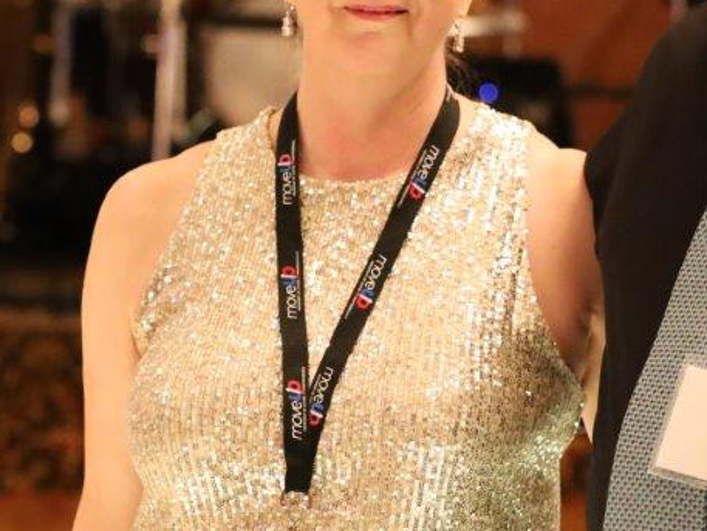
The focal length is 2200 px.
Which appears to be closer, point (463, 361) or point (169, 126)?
point (463, 361)

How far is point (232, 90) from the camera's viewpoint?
715 centimetres

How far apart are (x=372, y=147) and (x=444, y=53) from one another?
0.37ft

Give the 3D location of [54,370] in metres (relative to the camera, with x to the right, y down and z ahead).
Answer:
(-0.76, 0.27, 5.71)

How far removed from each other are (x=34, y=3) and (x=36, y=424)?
313cm

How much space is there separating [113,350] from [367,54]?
367mm

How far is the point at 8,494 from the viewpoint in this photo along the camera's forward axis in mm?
5796

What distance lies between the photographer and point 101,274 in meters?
1.98

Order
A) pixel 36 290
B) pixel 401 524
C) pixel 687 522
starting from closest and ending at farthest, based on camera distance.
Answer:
pixel 687 522, pixel 401 524, pixel 36 290

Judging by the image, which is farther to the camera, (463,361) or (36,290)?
(36,290)

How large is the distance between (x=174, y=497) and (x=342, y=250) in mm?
249

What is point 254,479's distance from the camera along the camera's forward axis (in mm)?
1800

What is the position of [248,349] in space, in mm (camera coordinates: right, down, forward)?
(-87, 69, 1842)

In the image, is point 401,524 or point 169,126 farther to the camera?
point 169,126

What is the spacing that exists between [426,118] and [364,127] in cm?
6

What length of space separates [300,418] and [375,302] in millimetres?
118

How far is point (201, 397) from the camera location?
182 cm

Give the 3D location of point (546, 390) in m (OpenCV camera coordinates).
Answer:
(0.16, 0.10, 1.83)

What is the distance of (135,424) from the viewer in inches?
73.1

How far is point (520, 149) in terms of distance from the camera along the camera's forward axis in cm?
192

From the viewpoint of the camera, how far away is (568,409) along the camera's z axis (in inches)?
73.5

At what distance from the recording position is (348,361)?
1.80 metres

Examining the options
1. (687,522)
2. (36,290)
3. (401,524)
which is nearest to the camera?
(687,522)
